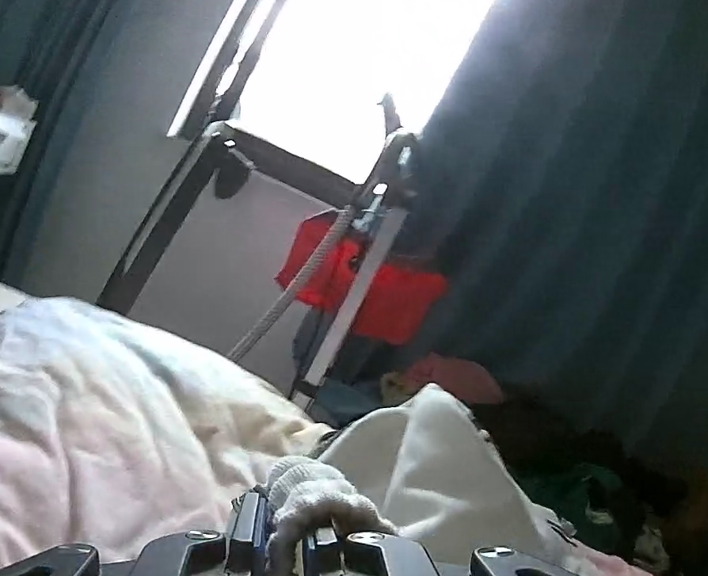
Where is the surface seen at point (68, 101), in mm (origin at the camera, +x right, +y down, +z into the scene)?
(-811, -575, 1540)

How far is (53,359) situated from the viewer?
46.5 centimetres

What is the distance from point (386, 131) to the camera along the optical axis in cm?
118.5

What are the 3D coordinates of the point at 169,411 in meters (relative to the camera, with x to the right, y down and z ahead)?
(-0.157, 0.104, 0.481)

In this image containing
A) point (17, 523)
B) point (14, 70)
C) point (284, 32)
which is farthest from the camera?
point (284, 32)

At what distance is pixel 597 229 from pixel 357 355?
0.809 metres

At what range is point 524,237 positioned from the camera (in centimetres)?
165.9

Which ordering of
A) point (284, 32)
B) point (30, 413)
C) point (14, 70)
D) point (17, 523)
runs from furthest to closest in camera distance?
1. point (284, 32)
2. point (14, 70)
3. point (30, 413)
4. point (17, 523)

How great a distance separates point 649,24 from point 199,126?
1.463m

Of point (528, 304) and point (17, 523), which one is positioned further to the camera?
point (528, 304)

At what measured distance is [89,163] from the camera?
1.647 metres

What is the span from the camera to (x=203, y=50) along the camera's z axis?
5.430 feet

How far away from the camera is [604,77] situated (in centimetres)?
159.4

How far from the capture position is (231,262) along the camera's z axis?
170.0 cm

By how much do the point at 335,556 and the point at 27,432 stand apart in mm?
346

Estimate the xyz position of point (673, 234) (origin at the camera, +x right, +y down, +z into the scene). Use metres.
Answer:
(1.002, -0.196, 1.666)

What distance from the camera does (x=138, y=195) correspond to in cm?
169.6

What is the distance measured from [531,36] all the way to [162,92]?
109.2cm

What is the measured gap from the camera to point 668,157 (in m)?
1.633

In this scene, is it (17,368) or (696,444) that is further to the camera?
(696,444)

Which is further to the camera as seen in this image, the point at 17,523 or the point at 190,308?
the point at 190,308

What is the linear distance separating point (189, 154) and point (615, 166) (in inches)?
48.08

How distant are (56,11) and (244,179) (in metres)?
0.794
